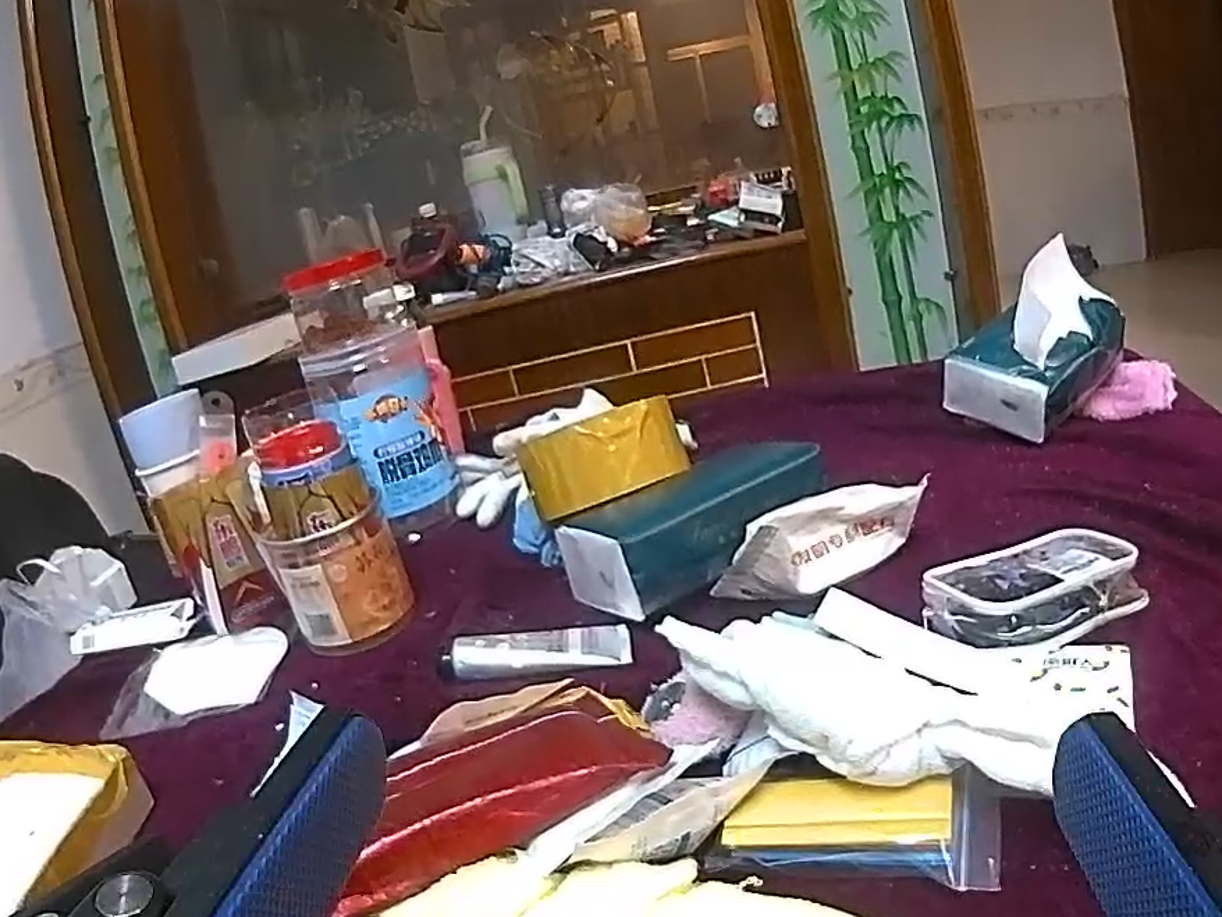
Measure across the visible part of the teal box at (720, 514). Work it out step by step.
Real size ≈ 16.1 cm
Edge pixels: (569, 584), (821, 469)
Apparent size = √((821 − 569)² + (584 − 469)²) = 277 px
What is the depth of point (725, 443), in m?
0.708
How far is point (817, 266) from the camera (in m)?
1.310
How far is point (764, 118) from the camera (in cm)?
134.8
